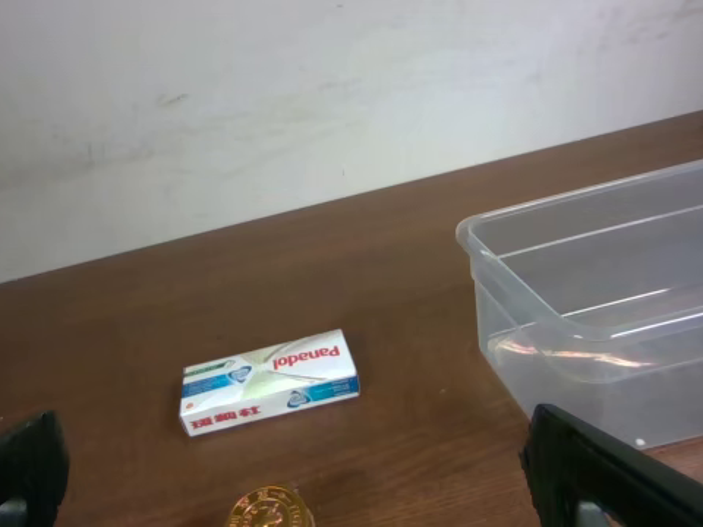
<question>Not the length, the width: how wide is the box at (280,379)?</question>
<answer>The box at (280,379): about 1.9 in.</answer>
